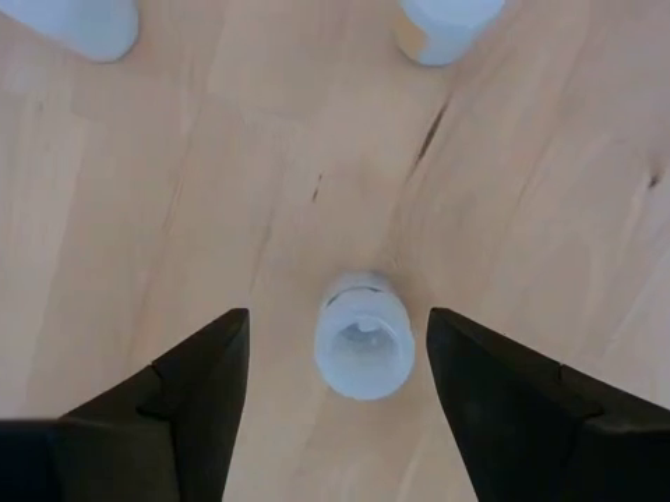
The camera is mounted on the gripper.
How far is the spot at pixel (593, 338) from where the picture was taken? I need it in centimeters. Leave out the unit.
19.9
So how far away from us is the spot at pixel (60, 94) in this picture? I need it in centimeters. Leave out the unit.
19.4
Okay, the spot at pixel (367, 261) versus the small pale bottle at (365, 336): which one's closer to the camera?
small pale bottle at (365, 336)
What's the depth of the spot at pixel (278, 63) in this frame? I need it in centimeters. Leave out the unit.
18.9
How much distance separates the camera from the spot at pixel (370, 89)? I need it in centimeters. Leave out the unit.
18.9
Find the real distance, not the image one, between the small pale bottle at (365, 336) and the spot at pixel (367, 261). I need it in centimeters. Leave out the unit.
6.0
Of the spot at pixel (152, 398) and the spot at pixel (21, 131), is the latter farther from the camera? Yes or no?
yes
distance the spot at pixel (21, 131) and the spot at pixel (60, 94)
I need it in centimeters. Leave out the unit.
2.7
